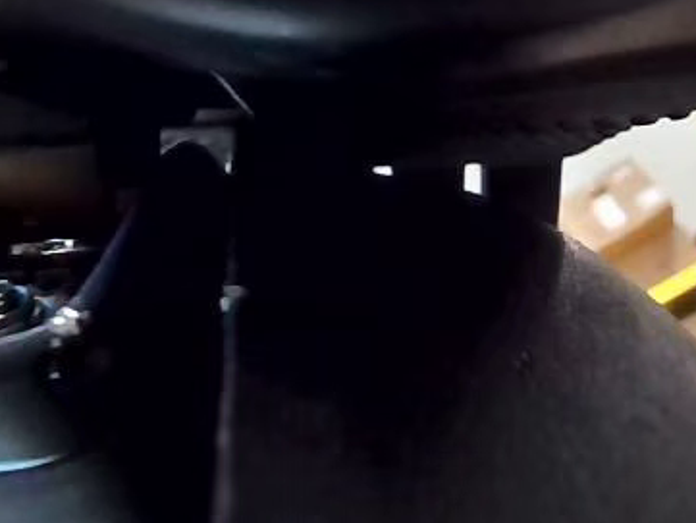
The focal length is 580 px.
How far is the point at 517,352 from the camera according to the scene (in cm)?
5.8

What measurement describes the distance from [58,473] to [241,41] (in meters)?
0.04

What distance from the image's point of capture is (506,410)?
5.3cm

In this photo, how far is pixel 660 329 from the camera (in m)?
0.07

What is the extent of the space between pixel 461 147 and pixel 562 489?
0.04 m

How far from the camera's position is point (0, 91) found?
6.0cm

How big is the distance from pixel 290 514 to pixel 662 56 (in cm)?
5.7

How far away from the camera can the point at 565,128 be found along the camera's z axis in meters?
0.07

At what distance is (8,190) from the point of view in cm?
6.2

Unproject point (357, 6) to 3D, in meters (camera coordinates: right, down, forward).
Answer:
(0.001, -0.023, 0.052)

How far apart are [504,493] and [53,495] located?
0.135 ft

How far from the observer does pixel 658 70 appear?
0.06 m

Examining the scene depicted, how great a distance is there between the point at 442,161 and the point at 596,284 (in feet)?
0.08

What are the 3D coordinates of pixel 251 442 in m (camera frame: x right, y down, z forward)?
(-0.008, 0.015, 0.048)

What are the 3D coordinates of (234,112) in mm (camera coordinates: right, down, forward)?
(-13, -17, 65)

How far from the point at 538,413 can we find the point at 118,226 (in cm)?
4.6

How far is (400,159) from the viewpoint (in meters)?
0.07

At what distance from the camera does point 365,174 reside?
0.07 metres
